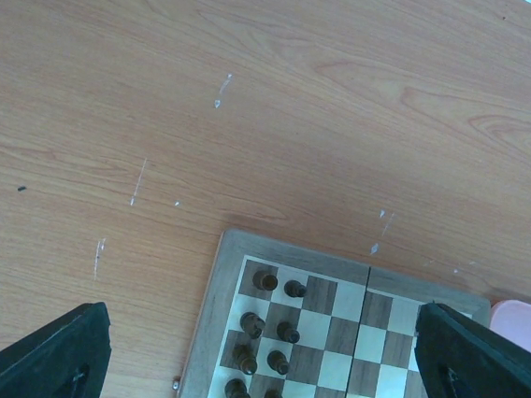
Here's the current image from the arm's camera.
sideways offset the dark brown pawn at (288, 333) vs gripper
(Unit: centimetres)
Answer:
Right by 2.1 cm.
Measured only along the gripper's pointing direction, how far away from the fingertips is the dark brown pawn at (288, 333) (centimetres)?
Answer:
15.2 cm.
